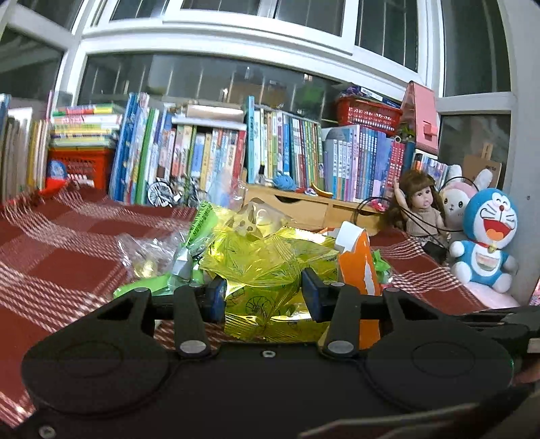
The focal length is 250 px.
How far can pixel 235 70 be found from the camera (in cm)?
82.9

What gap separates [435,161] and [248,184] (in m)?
0.591

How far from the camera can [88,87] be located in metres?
0.727

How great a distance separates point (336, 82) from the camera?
2.654ft

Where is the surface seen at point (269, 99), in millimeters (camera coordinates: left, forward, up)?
(-1, 884, 429)

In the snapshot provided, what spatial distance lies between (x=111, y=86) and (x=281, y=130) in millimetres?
727

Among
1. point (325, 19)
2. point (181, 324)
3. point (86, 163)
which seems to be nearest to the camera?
point (181, 324)

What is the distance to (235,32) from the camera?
2.224 ft

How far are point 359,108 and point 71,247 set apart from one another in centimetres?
80.4

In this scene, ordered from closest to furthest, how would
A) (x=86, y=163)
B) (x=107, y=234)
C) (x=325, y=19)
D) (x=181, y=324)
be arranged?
(x=181, y=324)
(x=107, y=234)
(x=86, y=163)
(x=325, y=19)

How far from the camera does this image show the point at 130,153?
1.901 ft

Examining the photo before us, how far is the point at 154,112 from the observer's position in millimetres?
582

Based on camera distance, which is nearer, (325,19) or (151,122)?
(151,122)

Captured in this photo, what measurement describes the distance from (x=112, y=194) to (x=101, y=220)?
200 mm

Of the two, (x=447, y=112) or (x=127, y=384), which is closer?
(x=127, y=384)

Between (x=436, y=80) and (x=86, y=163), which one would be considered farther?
(x=436, y=80)

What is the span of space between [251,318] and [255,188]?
1.774ft

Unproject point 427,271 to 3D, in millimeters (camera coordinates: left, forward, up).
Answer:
(-346, 459, -127)

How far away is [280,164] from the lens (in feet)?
2.341

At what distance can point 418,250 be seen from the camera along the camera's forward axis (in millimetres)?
559

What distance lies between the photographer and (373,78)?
0.784 metres

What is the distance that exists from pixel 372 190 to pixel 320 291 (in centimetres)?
71.0

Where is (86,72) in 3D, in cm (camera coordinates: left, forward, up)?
(72.6, 68.8, 55.9)
